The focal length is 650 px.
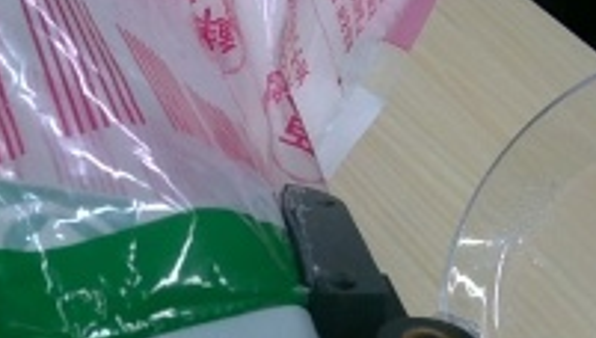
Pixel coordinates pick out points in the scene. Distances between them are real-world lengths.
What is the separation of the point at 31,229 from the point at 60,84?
0.068 feet

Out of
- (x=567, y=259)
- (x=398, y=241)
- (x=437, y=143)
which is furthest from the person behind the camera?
(x=437, y=143)

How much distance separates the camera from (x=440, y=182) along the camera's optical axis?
0.357 meters

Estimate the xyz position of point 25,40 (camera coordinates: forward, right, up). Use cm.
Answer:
(8.1, -3.6, 1.7)

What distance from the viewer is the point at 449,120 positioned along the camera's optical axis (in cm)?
40.1

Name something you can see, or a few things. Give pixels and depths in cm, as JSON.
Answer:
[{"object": "bag", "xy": [114, 274], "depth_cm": 7.2}]

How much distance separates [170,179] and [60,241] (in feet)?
0.055

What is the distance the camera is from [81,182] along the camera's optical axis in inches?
3.02

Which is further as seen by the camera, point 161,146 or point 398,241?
point 398,241

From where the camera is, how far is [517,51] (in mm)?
492

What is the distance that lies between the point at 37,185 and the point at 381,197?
268 mm

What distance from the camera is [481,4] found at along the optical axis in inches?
20.68

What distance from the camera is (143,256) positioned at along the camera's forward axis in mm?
74

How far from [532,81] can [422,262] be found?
8.38 inches

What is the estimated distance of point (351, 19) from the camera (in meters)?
0.150

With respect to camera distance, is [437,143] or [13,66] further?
[437,143]

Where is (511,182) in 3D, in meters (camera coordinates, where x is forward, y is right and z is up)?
(0.152, 0.048, -0.003)

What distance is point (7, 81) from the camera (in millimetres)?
78
